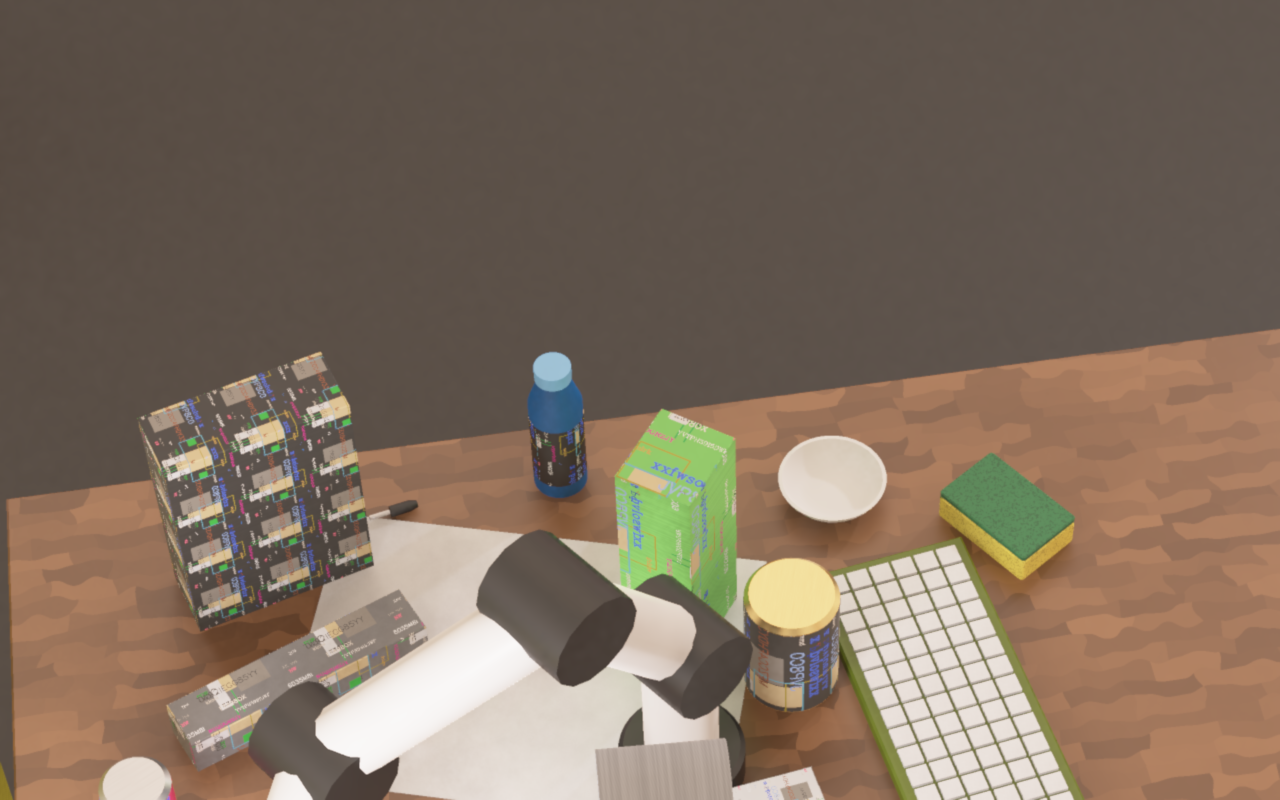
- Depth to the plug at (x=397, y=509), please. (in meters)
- Roughly 2.62m.
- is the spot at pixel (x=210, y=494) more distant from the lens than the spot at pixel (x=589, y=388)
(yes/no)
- No.
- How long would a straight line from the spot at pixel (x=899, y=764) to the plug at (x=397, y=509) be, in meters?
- Roughly 0.48m.
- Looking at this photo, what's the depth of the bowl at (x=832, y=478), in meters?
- Roughly 2.63m.
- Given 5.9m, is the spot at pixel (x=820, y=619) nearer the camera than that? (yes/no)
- Yes.
